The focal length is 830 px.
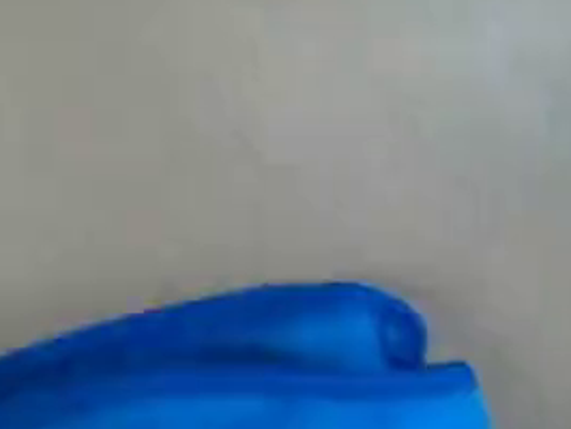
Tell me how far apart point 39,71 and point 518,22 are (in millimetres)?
101

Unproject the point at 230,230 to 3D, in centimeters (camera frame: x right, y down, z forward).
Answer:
(-1.2, 0.4, 17.8)

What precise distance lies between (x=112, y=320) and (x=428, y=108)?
80 millimetres

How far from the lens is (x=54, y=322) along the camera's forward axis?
0.175 meters

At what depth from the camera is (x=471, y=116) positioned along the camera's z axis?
181 millimetres

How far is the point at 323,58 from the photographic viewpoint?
0.180m

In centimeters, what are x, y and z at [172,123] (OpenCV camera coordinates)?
(-2.4, -1.9, 17.8)

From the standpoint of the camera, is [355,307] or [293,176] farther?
[293,176]

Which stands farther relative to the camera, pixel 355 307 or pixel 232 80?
pixel 232 80

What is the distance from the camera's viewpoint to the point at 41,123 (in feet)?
0.577

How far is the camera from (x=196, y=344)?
0.491ft

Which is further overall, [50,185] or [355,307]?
[50,185]

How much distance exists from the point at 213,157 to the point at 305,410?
0.062 metres

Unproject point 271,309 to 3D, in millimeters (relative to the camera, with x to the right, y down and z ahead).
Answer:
(-3, 18, 153)

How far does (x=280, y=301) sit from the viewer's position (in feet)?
0.510

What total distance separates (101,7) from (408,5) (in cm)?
6.4

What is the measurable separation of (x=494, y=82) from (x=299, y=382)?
8.1 cm

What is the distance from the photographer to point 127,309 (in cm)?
17.5

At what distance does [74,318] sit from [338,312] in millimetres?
59

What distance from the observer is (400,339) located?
0.158m

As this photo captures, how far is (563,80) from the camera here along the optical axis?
0.183 meters
